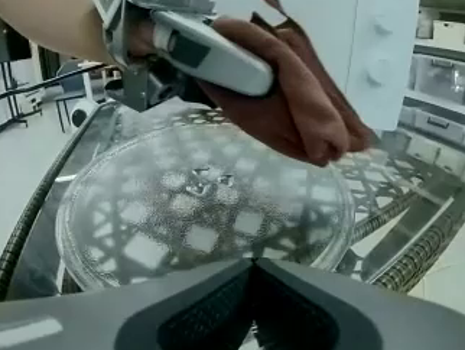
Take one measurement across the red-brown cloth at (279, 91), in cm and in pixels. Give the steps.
Real size ≈ 7.8 cm
Endpoints: (236, 124), (319, 61)
Size in pixels = √((319 - 236)² + (124 - 61)²) = 104 px
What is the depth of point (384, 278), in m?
0.109
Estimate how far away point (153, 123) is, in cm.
37.6
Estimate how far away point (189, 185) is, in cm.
20.4
